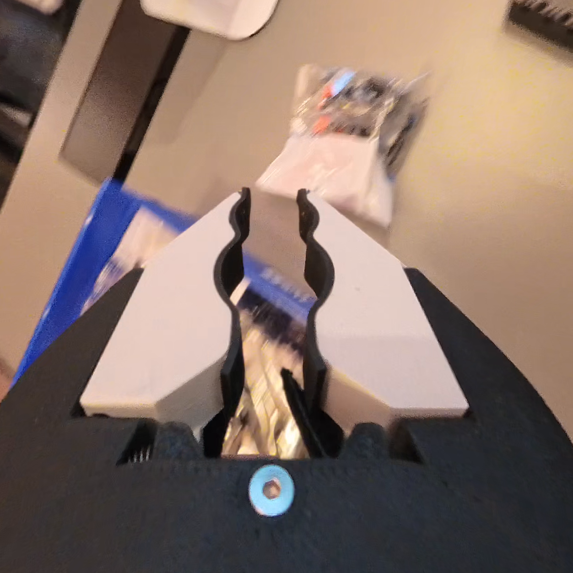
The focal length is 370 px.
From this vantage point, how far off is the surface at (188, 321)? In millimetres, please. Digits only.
81
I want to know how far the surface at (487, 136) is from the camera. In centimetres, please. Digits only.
25.8
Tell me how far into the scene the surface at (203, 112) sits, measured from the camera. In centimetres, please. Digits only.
34.3
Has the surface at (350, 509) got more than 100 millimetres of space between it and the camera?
No
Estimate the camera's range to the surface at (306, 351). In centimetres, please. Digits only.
7.8
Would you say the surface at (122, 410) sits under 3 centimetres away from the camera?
No
